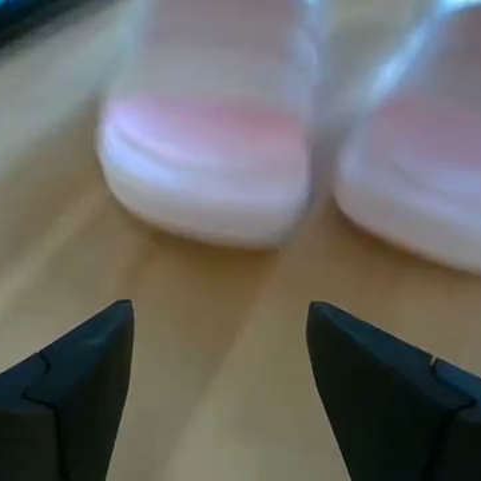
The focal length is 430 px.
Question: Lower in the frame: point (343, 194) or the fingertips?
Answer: the fingertips

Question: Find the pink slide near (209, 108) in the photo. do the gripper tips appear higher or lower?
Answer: lower

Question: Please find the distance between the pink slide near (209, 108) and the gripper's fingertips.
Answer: around 4.6in

